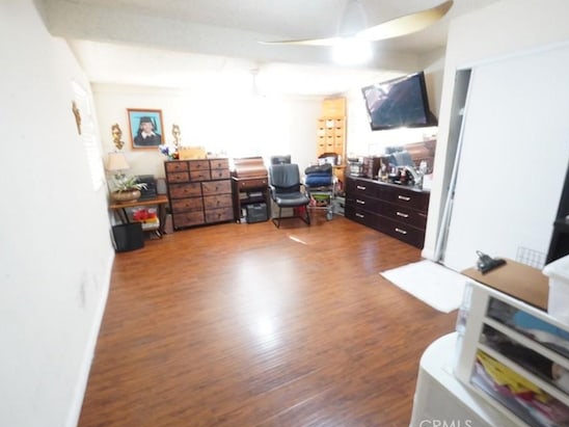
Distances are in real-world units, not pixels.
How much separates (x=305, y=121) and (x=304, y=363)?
4667 millimetres

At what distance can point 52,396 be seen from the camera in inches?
45.7

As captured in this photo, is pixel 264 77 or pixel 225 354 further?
pixel 264 77

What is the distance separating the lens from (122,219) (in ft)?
13.4

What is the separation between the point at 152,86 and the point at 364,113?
351 centimetres

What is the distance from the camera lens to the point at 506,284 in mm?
973

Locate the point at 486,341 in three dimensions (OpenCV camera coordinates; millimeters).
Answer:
(751, 475, 1010)

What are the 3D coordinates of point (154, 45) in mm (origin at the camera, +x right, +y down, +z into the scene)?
(-1108, -1428, 2280)

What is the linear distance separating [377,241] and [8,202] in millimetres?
3527

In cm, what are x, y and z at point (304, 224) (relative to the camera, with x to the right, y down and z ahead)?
(33, 19, 449)

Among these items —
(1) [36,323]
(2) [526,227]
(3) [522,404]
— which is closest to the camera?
(3) [522,404]

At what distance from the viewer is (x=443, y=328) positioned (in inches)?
78.1

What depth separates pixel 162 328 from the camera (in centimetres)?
205

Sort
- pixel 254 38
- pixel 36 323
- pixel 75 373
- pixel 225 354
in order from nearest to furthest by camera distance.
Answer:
pixel 36 323 → pixel 75 373 → pixel 225 354 → pixel 254 38

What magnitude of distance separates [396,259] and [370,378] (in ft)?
5.79

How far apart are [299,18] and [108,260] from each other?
122 inches

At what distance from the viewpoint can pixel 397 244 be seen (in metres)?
3.53

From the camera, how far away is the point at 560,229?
1357mm

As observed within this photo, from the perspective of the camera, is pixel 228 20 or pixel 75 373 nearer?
pixel 75 373

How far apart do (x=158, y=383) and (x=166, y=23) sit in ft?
8.90

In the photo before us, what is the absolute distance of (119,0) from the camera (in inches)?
77.8

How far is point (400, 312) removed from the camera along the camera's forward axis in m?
2.19

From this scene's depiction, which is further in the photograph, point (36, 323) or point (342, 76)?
point (342, 76)
